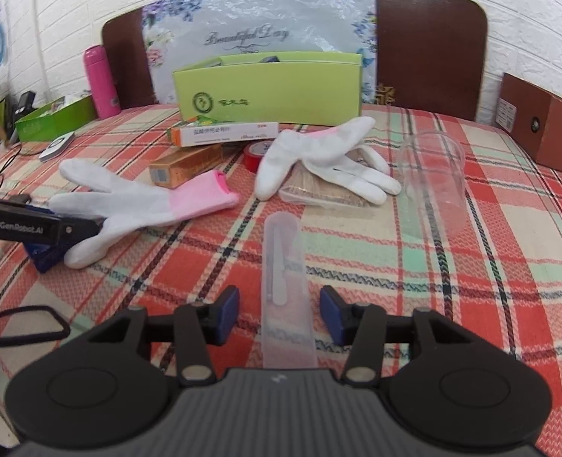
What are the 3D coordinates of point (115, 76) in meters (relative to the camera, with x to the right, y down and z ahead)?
(-0.427, -0.390, 0.550)

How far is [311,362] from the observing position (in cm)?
11.3

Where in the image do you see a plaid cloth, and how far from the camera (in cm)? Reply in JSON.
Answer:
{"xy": [447, 282], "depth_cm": 16.6}

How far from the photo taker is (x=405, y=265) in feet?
0.60

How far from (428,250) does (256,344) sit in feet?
0.47

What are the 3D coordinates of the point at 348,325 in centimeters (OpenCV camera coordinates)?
(2.4, 3.4, 9.4)

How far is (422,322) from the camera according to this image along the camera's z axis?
7.9cm

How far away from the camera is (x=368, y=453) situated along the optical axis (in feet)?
0.11

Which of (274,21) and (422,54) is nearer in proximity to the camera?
(422,54)

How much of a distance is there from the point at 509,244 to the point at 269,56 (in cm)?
47.8

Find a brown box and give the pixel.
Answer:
(541, 127)

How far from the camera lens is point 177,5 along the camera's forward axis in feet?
1.34

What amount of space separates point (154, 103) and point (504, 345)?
741 mm

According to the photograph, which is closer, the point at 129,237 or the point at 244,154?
the point at 129,237

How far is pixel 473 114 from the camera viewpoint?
405 mm

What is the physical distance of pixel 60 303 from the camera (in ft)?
0.52

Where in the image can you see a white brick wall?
(522, 29)

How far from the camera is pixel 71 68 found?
0.57m

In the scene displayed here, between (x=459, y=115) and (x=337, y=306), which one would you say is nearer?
(x=337, y=306)

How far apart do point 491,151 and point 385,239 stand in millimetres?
270
